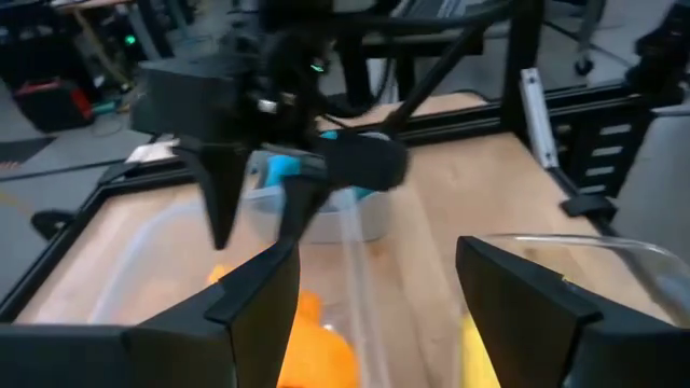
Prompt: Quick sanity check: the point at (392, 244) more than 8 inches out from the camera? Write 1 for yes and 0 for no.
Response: 1

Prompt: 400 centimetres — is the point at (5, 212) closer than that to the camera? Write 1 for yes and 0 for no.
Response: 1

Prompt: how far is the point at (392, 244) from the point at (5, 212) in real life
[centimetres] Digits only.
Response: 304.5

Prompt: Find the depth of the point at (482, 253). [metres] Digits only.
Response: 0.089

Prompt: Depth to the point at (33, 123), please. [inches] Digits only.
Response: 131.5

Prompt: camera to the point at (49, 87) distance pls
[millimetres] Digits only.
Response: 3157

